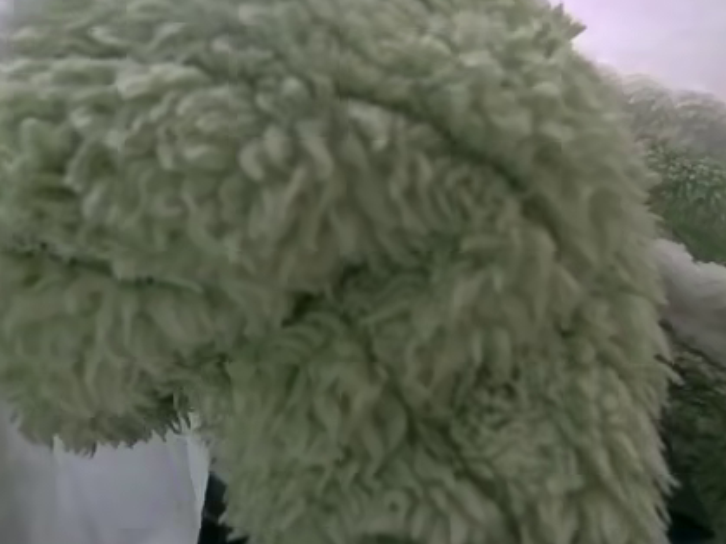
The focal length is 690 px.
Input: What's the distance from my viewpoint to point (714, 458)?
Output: 83 mm
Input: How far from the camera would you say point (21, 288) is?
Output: 60 mm
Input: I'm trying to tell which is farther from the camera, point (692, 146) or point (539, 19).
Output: Point (692, 146)
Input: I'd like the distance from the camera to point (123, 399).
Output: 62 mm
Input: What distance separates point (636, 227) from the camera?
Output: 63 mm
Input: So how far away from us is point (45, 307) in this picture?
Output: 60 mm
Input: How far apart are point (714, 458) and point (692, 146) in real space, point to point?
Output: 53 mm
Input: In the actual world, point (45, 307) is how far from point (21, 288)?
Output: 3 mm
